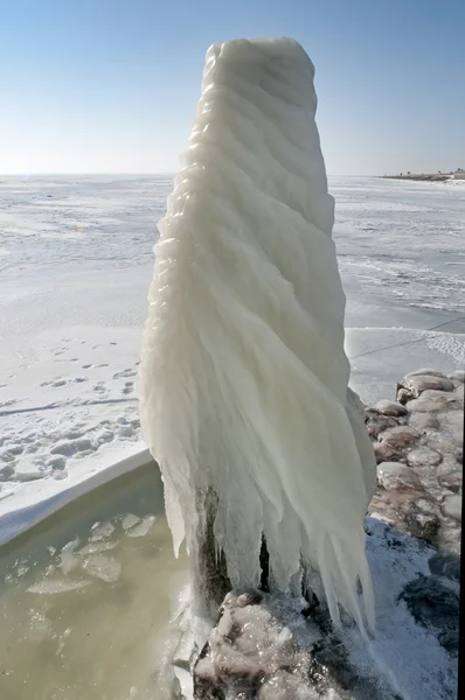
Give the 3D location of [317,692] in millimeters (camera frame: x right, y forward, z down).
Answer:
(280, 1700, 1134)

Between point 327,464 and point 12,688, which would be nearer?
point 327,464

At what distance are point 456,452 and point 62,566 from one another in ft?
8.69

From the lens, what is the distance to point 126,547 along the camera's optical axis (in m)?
3.14

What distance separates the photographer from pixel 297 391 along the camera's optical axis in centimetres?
184

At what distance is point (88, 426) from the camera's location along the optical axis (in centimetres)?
450

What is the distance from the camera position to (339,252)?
12453mm

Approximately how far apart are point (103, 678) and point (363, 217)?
1891 centimetres

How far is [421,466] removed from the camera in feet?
11.1

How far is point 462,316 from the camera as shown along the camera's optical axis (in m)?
7.62

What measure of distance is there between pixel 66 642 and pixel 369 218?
60.6ft

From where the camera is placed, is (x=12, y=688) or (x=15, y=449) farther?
(x=15, y=449)

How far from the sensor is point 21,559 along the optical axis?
307 cm

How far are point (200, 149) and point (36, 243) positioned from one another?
13485 millimetres

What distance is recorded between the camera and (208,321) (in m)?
1.77

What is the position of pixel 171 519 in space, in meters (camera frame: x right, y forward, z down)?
(-0.27, 2.26, 0.75)

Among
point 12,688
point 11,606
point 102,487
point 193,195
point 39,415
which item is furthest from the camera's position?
point 39,415

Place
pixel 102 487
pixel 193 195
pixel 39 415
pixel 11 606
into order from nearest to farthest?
pixel 193 195 → pixel 11 606 → pixel 102 487 → pixel 39 415

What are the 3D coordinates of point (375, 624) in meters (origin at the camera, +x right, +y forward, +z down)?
(0.57, 2.05, 1.10)

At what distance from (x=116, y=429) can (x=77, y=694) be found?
7.73 ft

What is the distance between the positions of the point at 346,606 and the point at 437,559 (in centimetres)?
73

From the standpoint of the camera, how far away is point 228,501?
2.02 metres

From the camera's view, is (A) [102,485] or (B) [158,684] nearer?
(B) [158,684]
